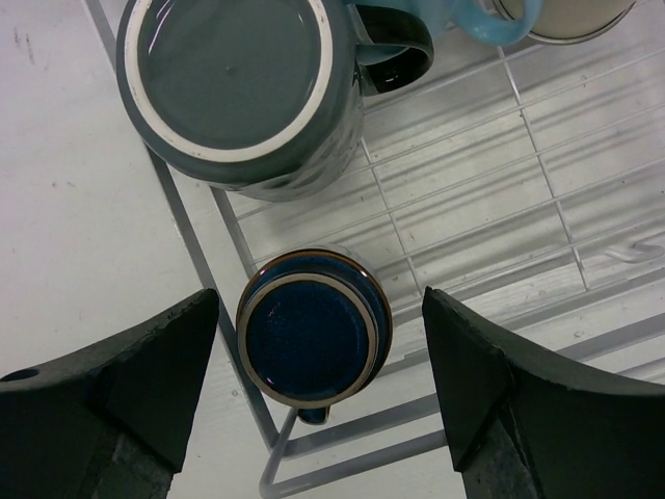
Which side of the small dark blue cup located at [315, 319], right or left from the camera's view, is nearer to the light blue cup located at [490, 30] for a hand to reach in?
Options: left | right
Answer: right
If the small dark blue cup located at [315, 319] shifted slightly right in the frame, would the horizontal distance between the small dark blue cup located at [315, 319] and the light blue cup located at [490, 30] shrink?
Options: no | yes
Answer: yes
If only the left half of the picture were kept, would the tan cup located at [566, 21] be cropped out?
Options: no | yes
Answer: yes
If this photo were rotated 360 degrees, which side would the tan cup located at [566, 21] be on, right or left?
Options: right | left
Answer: right
